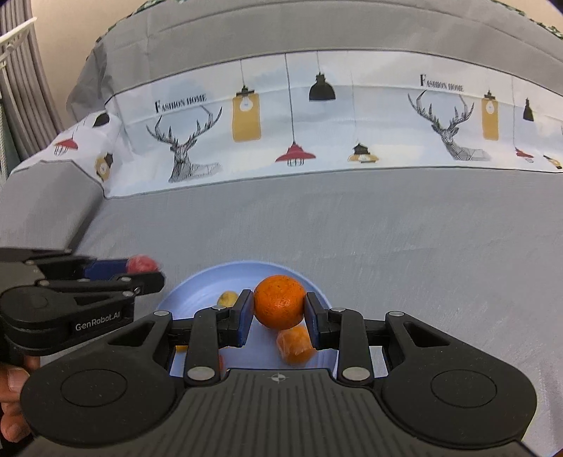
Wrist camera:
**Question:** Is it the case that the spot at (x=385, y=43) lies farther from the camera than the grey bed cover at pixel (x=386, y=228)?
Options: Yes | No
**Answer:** Yes

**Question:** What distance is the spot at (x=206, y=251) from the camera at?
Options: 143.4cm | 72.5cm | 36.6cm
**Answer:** 36.6cm

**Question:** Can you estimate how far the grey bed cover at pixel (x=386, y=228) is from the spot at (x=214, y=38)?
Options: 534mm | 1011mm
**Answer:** 534mm

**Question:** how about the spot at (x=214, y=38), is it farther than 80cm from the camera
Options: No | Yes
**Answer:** No

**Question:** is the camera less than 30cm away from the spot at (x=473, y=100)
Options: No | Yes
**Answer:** No

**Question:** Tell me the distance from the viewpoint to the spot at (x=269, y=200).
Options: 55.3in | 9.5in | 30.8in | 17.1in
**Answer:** 17.1in

